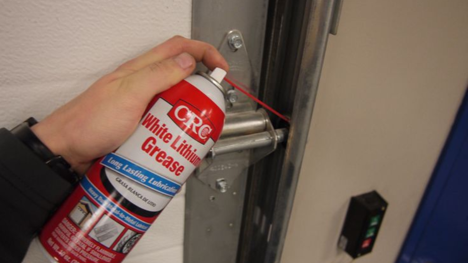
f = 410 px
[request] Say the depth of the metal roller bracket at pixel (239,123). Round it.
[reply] 43cm
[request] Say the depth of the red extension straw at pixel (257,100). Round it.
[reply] 42cm
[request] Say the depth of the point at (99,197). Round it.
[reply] 34cm
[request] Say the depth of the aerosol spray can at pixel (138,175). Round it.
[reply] 34cm
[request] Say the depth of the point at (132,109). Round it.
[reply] 34cm
